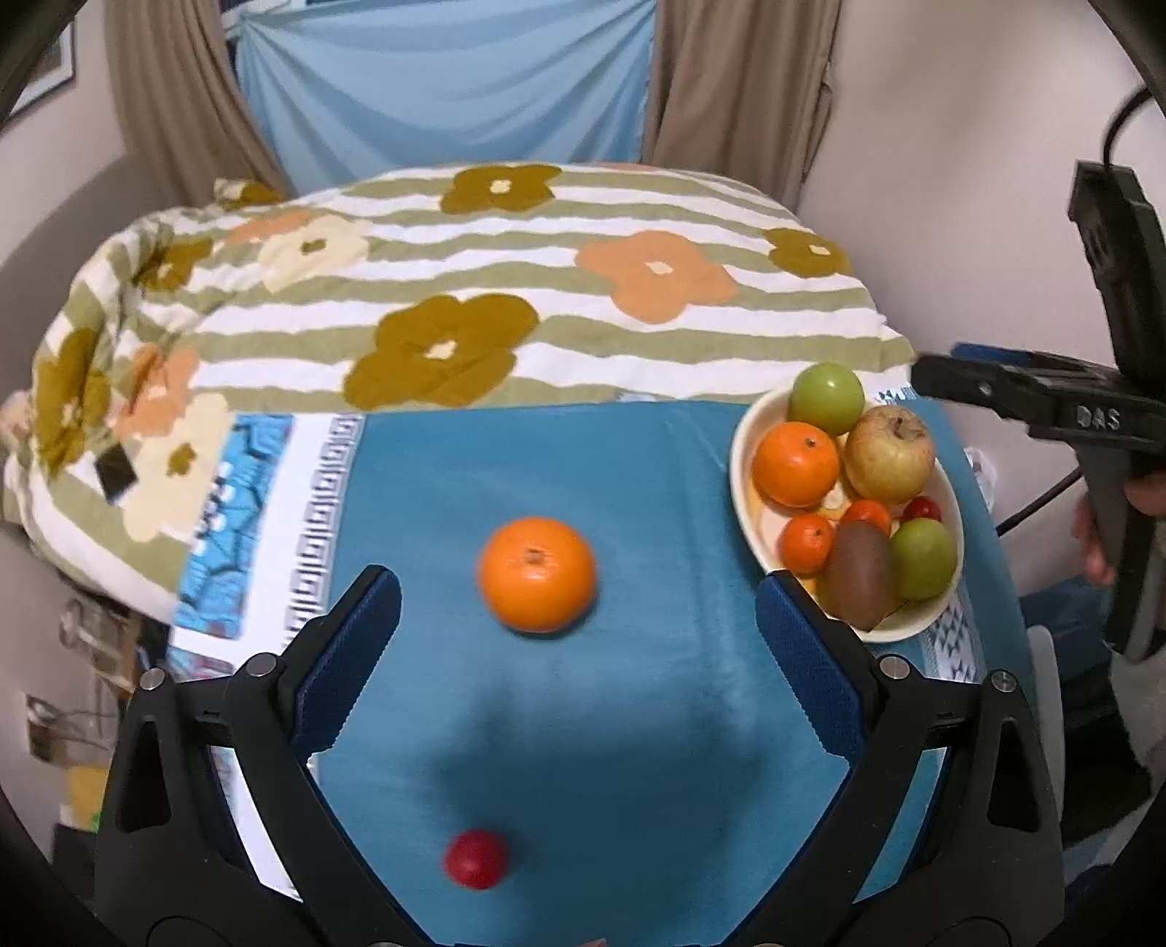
The Euclidean distance from the orange seen at x=536, y=567 to the flowered quilt seen at x=495, y=284 measures sixty centimetres.
By my estimate, the blue cloth seen at x=358, y=90 is ninety-one centimetres from the camera.
The orange seen at x=536, y=567 measures six centimetres across.
